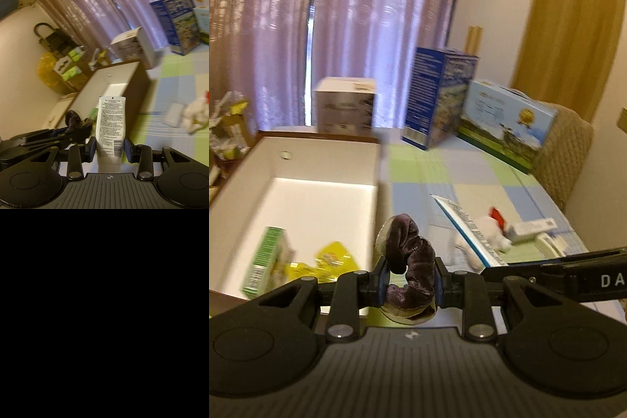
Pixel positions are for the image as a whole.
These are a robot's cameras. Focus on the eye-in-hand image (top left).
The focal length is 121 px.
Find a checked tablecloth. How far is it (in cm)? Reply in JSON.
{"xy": [190, 77], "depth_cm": 35.0}
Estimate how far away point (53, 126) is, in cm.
133.8
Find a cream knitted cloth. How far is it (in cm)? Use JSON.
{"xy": [198, 114], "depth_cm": 22.4}
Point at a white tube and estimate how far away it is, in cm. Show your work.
Location: (110, 122)
Edge pixels: (95, 133), (125, 135)
Span in the image = sqrt((125 - 95)^2 + (135 - 133)^2) = 30 px
True span ≈ 3.6 cm
Distance from the camera = focal length * true span / span in the image = 121 * 3.6 / 30 = 14.5 cm
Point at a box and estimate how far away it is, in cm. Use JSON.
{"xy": [118, 77], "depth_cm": 52.6}
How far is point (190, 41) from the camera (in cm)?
38.7
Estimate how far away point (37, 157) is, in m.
0.070
